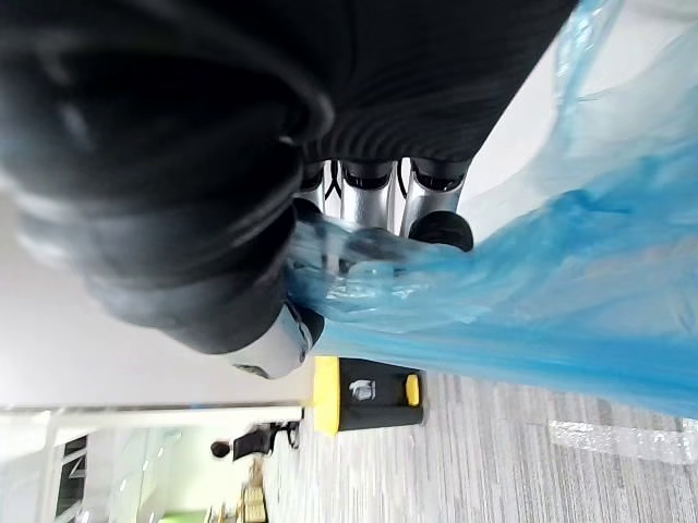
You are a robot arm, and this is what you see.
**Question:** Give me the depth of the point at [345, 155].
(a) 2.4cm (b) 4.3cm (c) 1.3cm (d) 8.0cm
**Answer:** (d) 8.0cm

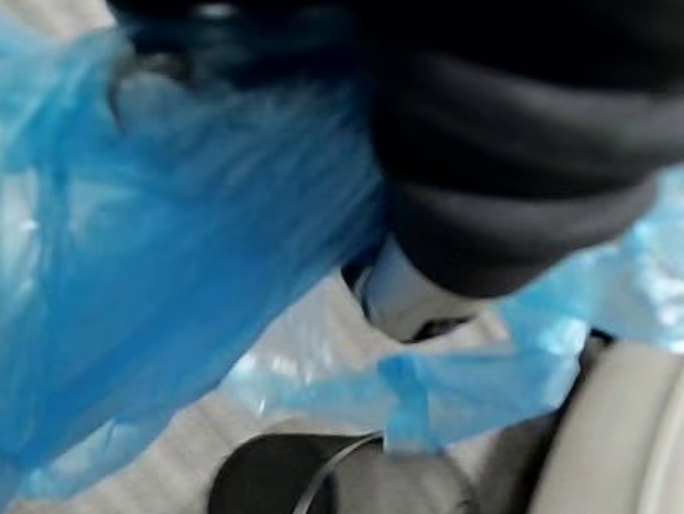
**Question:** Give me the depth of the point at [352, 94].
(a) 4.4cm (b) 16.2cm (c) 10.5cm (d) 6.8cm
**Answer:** (d) 6.8cm

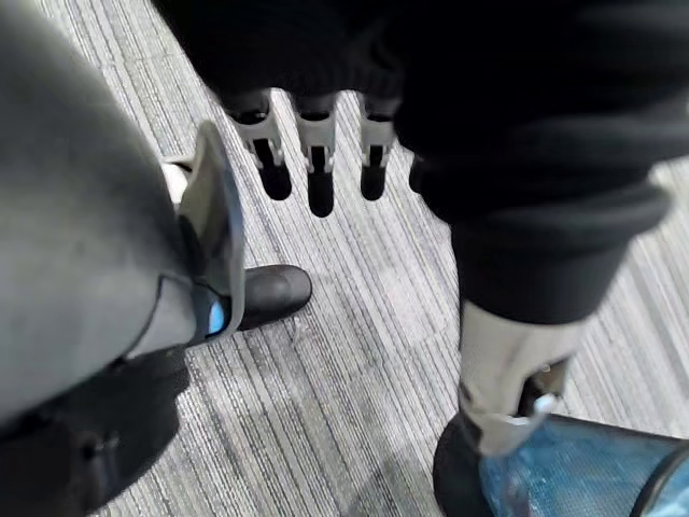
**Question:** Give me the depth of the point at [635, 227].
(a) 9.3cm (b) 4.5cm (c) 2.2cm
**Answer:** (b) 4.5cm

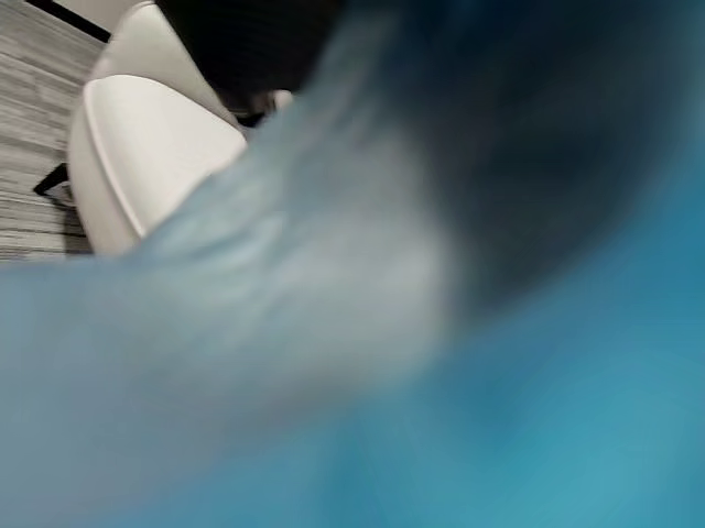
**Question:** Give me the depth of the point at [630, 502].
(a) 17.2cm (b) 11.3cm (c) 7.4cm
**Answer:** (c) 7.4cm

